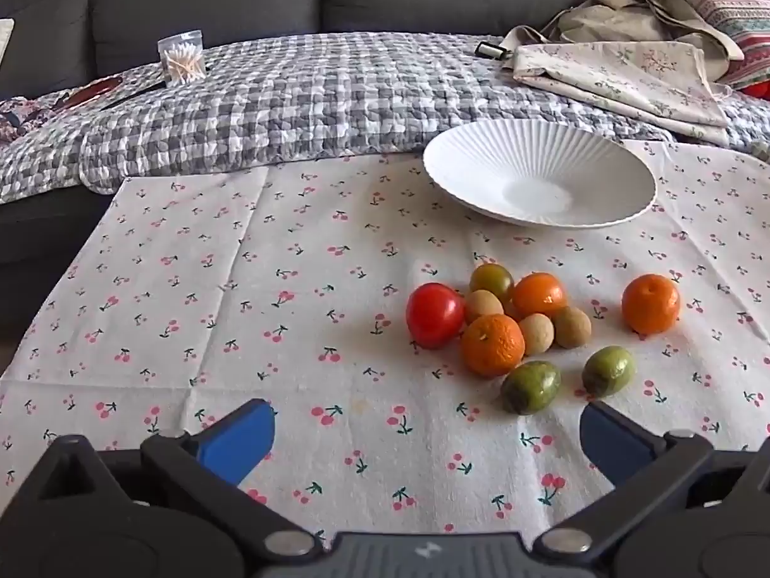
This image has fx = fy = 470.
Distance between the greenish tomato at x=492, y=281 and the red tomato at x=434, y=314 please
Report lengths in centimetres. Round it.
6 cm
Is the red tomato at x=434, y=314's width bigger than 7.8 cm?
nope
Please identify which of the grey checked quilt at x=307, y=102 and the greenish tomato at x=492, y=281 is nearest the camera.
the greenish tomato
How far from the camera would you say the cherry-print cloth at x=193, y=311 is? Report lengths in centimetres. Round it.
32 cm
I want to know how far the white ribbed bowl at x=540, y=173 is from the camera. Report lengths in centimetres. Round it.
46 cm
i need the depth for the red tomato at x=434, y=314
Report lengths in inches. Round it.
11 in
